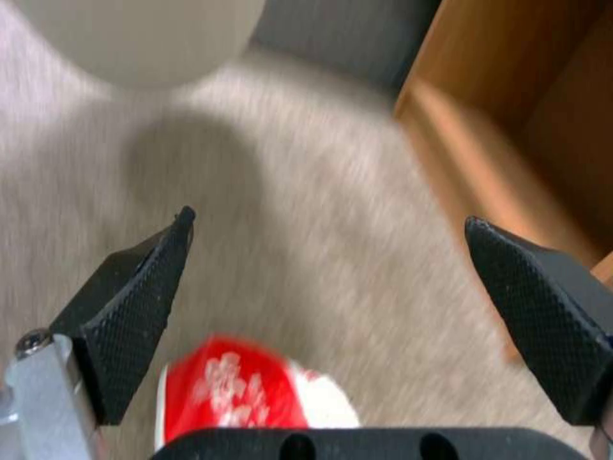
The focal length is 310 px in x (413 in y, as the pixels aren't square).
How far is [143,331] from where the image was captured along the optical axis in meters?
0.084

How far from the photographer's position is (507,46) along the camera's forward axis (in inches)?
21.75

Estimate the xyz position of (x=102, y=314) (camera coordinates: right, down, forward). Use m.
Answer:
(-0.045, 0.014, 0.068)

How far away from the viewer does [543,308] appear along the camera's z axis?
0.270 ft

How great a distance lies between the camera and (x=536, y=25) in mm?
536

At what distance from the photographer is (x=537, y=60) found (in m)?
0.576

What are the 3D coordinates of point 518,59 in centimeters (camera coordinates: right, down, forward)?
(39.1, -23.8, 56.8)

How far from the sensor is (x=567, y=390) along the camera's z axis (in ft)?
0.251

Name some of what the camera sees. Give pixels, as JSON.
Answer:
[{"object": "packet", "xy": [242, 392]}]

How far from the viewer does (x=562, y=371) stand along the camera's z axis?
3.05 inches

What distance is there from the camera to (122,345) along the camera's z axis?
0.247 ft
